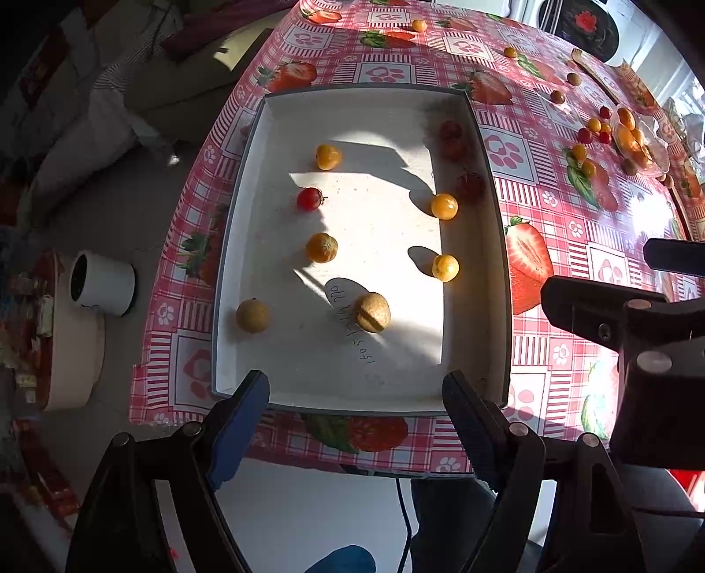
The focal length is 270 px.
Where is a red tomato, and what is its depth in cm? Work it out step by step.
Location: (309, 198)
Opposite edges: (296, 199), (324, 199)
Size in the image = 324 − 296 = 28 px
Physical size ≈ 2.3 cm
Depth = focal length × physical size ÷ size in the image = 270 × 2.3 ÷ 28 = 22.2 cm
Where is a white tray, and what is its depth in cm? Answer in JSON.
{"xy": [247, 246], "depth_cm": 22.5}
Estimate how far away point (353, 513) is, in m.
0.656
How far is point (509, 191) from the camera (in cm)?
21.3
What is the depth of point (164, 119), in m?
0.681
